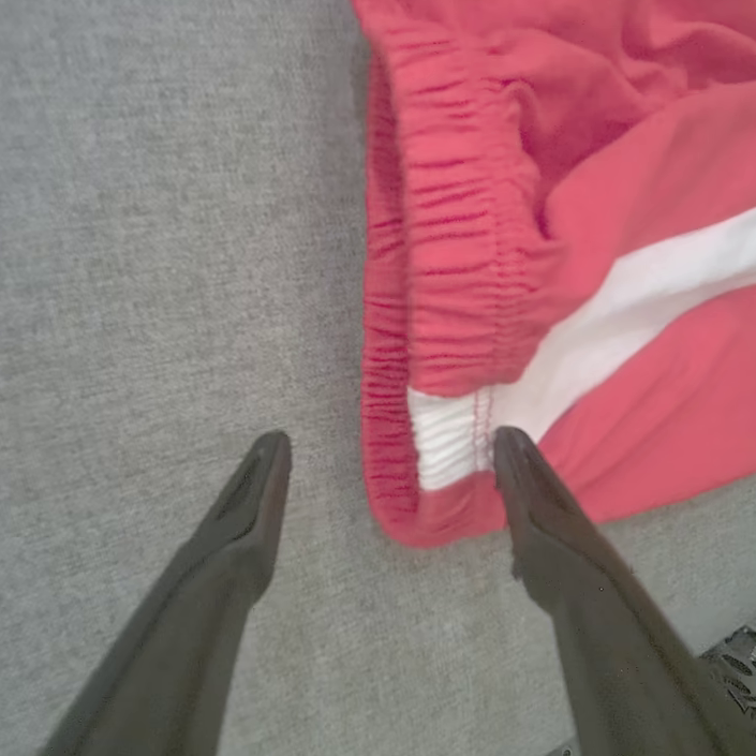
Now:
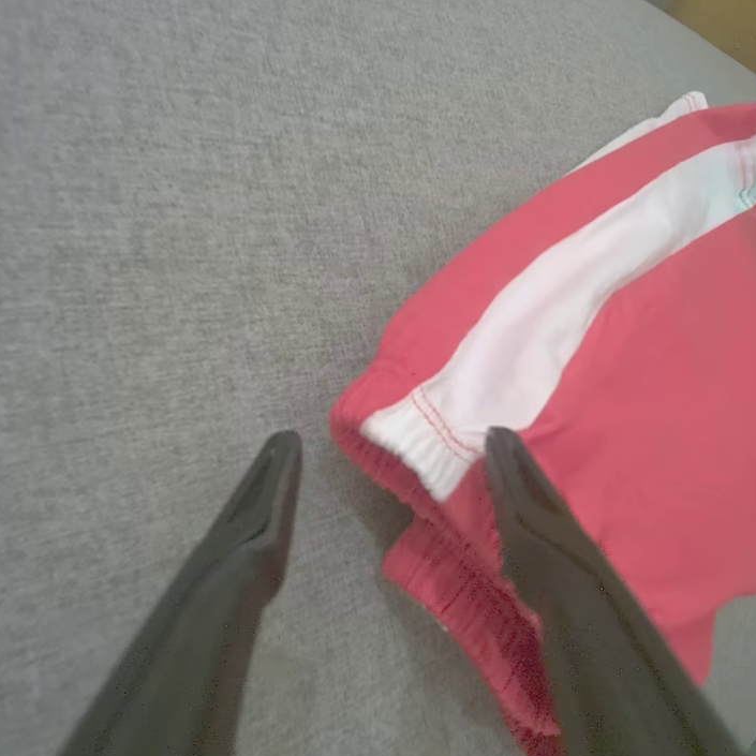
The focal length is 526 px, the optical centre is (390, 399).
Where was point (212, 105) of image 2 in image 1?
out of view
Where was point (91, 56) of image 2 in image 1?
out of view
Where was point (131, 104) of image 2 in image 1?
out of view
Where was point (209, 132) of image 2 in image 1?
out of view
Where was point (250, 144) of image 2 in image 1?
out of view
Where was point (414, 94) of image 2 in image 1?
out of view
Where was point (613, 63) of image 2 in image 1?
out of view
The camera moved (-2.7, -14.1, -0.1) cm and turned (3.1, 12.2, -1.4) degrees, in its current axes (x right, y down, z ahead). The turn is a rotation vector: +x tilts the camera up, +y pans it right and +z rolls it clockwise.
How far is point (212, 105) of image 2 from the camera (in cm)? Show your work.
In image 1: out of view, so can't triangulate
Depth by eye ≈ 12.7 cm
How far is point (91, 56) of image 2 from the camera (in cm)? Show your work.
In image 1: out of view, so can't triangulate
Depth by eye ≈ 11.2 cm
